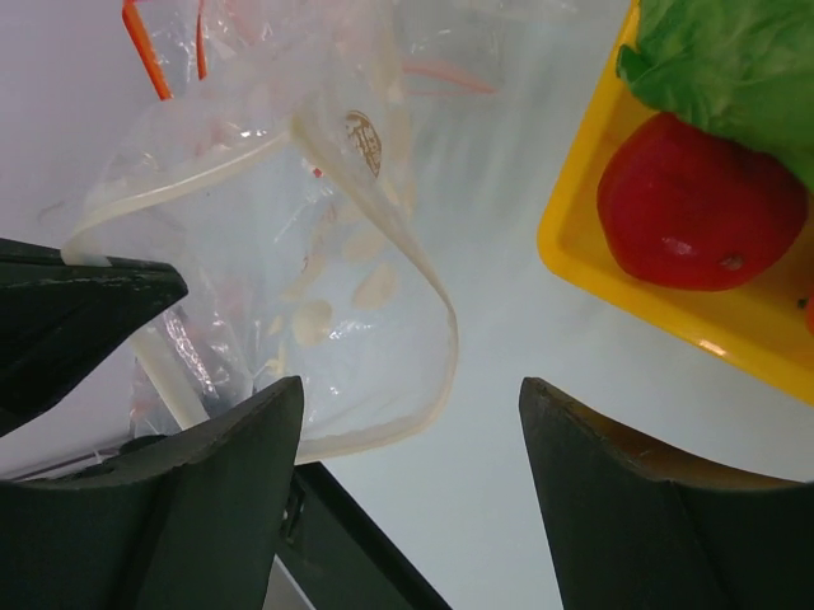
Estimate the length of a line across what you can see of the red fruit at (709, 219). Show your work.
Actual span ≈ 7.4 cm
Opposite edges: (603, 175), (784, 251)
Span in the image = √((784 - 603)² + (251 - 175)²) = 196 px
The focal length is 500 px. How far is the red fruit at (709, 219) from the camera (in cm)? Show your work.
Depth = focal length · actual span / span in the image = 500 · 7.4 / 196 = 18.9 cm
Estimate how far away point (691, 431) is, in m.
0.263
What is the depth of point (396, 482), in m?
0.422
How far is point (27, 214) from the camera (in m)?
0.557
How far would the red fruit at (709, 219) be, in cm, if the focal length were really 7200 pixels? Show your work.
Depth = focal length · actual span / span in the image = 7200 · 7.4 / 196 = 271.8 cm
